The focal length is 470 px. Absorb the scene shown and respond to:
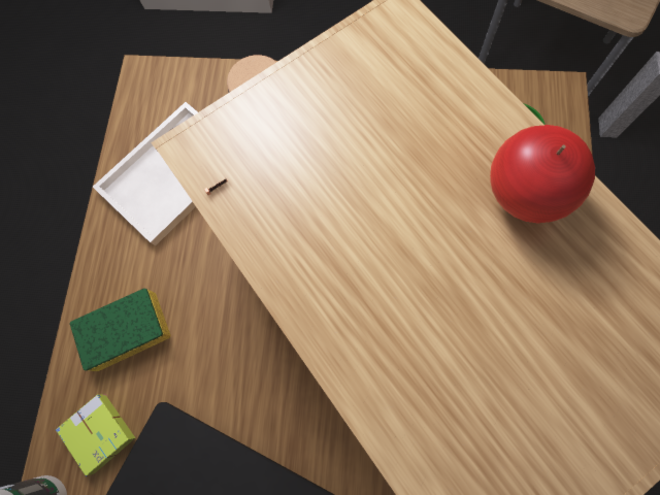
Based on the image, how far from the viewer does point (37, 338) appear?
165.8cm

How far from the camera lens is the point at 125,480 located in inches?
24.52

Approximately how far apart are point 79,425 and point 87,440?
0.075 ft

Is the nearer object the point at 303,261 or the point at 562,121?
the point at 303,261

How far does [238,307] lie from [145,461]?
0.754 ft

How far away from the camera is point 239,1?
6.342 ft

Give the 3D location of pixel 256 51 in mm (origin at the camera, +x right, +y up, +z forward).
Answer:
(-297, 798, 1933)

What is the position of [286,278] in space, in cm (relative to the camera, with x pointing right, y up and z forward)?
(-3.6, -2.6, 39.3)

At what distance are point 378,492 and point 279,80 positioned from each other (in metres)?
0.51

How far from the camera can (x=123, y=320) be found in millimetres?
660

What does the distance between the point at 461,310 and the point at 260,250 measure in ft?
0.57

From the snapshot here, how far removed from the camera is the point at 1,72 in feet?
6.52

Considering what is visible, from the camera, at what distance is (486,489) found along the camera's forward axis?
13.32 inches

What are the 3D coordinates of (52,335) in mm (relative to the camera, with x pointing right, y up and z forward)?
(-953, -303, 1657)

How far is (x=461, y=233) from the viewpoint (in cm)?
39.3

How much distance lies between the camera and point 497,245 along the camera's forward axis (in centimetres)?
38.8

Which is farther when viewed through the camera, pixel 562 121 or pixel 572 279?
pixel 562 121

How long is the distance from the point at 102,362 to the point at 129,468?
0.14 metres

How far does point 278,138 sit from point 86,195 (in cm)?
162.3

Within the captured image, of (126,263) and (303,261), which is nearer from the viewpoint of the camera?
(303,261)

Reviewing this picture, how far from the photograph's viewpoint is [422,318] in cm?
37.6
